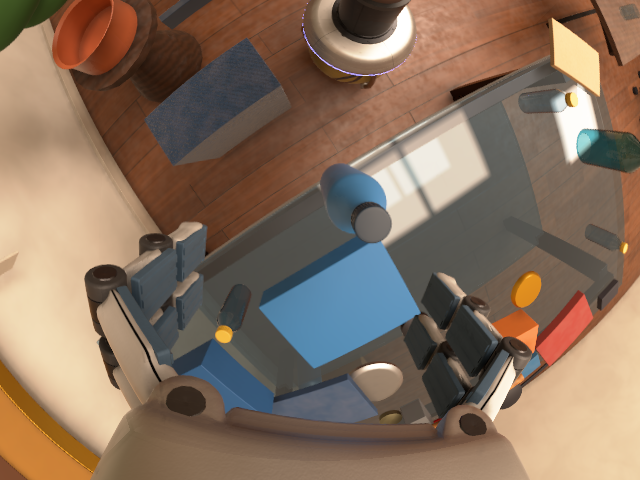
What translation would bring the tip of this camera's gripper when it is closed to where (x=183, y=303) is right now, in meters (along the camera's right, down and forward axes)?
(-0.060, 0.003, -0.030)

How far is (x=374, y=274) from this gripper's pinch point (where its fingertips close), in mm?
331

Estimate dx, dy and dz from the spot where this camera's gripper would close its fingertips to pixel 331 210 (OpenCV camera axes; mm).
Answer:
(15, -57, 145)

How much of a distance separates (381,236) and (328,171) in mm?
211

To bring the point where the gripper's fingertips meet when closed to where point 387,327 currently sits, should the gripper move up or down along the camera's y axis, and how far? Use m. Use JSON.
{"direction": "down", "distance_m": 0.138}

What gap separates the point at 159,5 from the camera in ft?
2.82

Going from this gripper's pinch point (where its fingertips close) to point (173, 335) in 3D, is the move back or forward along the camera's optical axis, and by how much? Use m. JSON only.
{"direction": "back", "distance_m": 0.037}

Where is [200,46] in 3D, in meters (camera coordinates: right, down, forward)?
(-0.530, -0.857, 0.962)

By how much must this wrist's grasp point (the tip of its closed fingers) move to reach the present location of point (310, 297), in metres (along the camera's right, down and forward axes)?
(-0.013, 0.071, 0.326)

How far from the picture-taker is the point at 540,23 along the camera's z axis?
89.9 centimetres

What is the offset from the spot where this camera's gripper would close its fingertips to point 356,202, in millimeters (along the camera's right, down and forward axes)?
(36, -61, 108)

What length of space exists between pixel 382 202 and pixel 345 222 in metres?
0.04

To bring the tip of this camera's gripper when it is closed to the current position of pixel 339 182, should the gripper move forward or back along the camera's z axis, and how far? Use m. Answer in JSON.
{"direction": "forward", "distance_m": 0.142}

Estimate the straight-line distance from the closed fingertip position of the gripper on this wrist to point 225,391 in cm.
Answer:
50.6

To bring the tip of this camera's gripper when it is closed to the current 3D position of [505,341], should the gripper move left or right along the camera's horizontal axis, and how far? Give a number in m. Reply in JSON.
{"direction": "right", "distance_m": 0.073}

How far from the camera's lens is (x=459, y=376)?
0.11 metres

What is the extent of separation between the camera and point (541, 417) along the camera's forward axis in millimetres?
1453

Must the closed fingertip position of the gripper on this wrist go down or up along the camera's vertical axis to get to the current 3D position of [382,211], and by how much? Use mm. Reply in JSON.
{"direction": "up", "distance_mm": 49}

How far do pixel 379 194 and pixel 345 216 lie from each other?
43 millimetres

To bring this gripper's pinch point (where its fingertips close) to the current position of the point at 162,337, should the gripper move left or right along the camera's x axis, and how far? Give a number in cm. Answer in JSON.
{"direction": "left", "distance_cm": 6.0}
